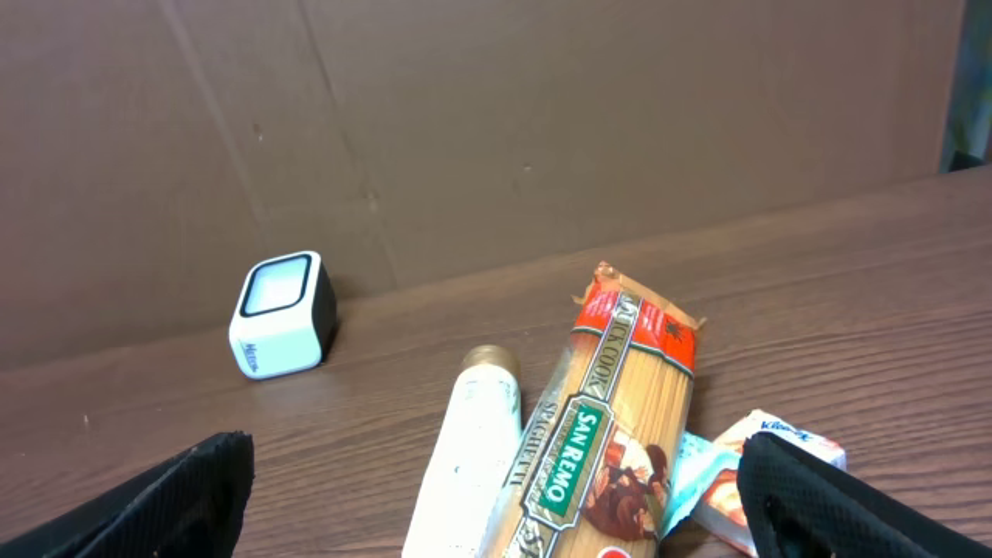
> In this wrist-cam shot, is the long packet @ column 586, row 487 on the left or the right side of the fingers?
right
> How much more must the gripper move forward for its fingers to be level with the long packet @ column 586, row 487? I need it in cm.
10.2 cm
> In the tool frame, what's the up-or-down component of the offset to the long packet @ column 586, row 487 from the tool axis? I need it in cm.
down 11.7 cm
